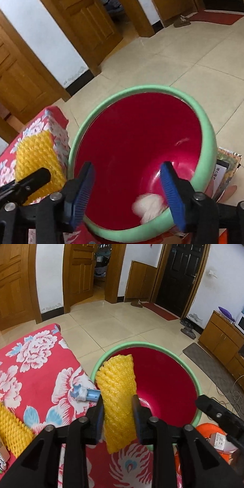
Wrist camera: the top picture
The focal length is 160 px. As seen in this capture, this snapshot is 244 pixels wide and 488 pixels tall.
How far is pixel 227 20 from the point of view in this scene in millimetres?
1353

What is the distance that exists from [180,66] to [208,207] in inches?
50.95

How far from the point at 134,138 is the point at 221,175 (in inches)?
9.36

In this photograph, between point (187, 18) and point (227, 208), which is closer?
point (227, 208)

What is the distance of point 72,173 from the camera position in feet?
0.860

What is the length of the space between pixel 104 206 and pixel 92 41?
2065 millimetres

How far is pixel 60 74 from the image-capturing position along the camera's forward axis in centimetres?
163.3

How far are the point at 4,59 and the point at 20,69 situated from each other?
26.1 cm

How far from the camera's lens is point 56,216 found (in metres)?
0.065

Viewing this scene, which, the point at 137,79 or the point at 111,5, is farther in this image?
the point at 111,5

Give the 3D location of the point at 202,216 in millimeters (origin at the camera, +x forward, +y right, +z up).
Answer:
(60, 37, -43)

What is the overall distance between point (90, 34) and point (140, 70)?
0.988 m

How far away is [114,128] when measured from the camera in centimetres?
33.3

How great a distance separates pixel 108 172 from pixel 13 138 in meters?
1.872

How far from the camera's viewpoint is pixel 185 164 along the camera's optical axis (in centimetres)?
36.5

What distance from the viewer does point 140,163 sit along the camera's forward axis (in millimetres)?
392

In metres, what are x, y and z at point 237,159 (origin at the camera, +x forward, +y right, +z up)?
(0.336, 0.295, -0.096)

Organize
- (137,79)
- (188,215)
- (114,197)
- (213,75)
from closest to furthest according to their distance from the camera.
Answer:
(188,215) → (114,197) → (213,75) → (137,79)

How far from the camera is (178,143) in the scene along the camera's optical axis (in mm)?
359

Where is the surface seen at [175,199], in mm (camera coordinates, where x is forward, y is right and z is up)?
(83, 30, -44)

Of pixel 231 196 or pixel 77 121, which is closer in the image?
pixel 231 196

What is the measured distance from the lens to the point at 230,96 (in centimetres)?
77.3

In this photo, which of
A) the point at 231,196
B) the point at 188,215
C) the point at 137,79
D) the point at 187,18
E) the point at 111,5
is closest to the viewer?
the point at 188,215
